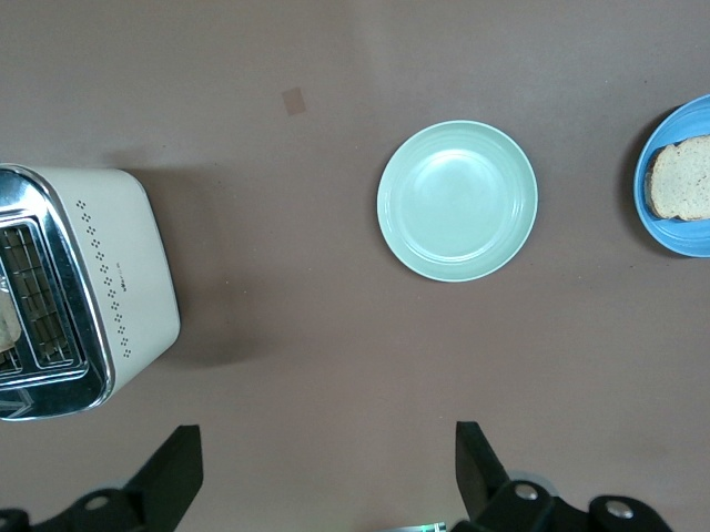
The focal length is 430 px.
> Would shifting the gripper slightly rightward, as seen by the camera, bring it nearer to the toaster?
no
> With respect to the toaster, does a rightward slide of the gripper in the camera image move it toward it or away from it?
away from it
